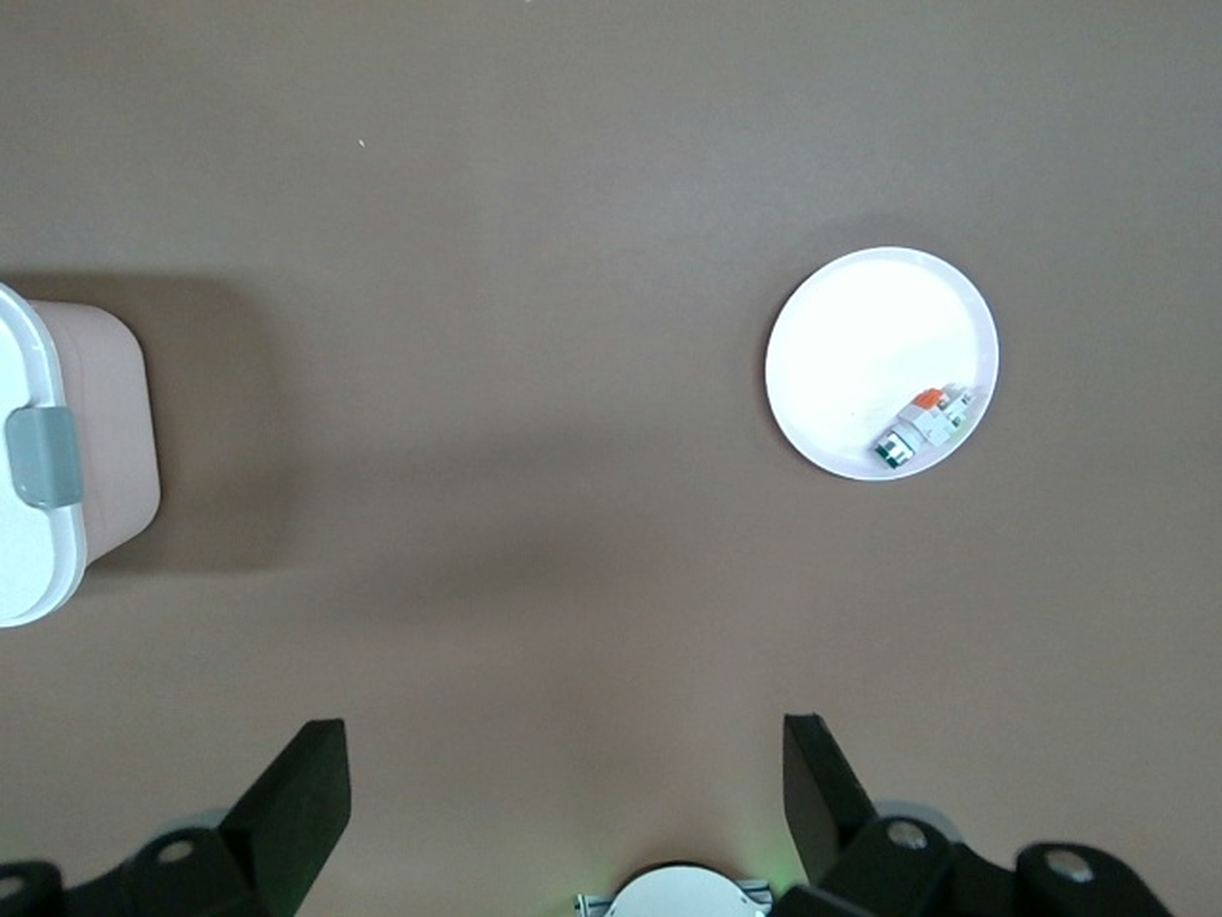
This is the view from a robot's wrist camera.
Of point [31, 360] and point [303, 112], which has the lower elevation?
Point [303, 112]
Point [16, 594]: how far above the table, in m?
0.160 m
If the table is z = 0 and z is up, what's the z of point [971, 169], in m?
0.000 m
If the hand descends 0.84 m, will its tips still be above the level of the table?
No
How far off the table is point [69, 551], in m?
0.155 m
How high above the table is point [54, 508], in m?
0.160 m
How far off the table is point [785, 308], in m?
0.017 m
